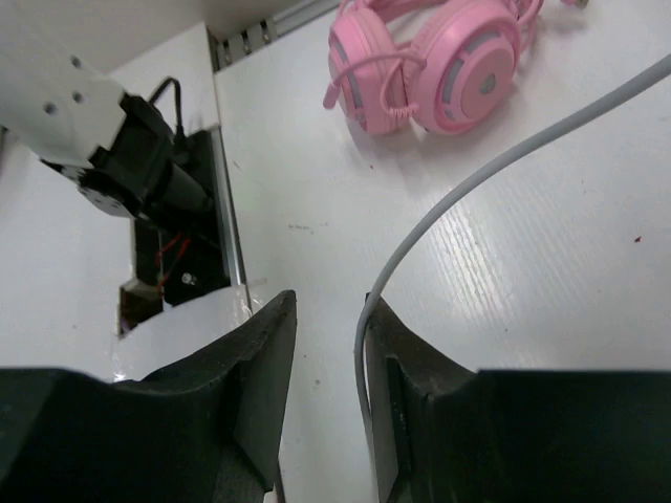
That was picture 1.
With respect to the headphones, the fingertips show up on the left side of the frame.
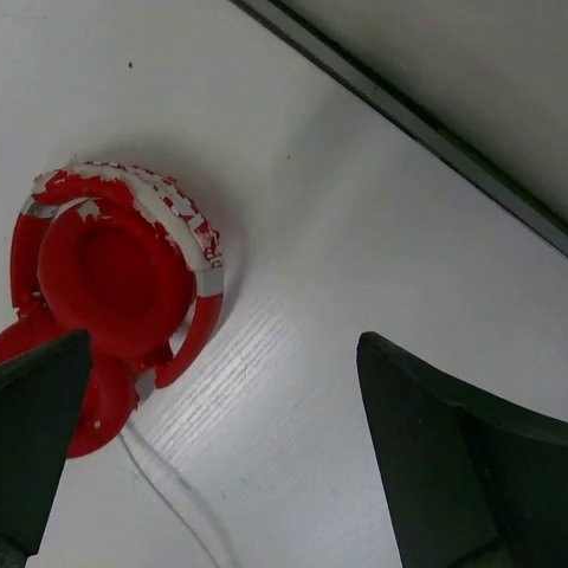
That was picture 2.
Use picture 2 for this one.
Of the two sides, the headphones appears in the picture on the left.
